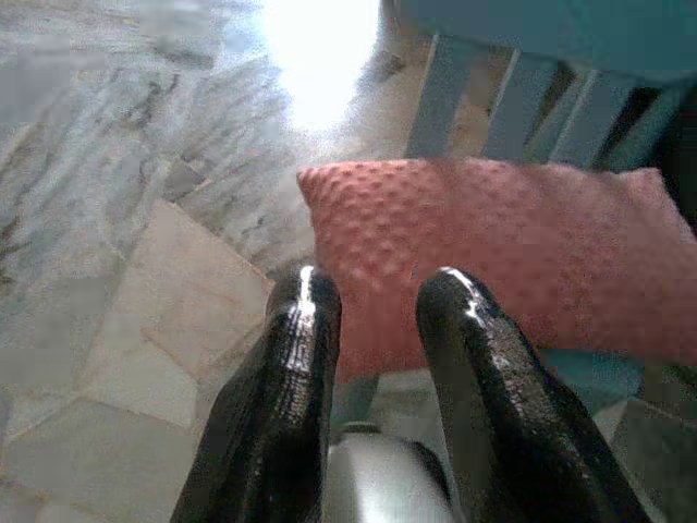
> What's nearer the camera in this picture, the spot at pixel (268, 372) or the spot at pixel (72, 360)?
the spot at pixel (268, 372)
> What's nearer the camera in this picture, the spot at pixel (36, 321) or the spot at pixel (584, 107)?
the spot at pixel (584, 107)
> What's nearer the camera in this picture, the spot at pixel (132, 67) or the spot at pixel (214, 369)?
the spot at pixel (214, 369)
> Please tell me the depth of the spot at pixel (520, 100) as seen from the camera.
534mm
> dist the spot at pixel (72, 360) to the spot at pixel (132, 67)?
857mm
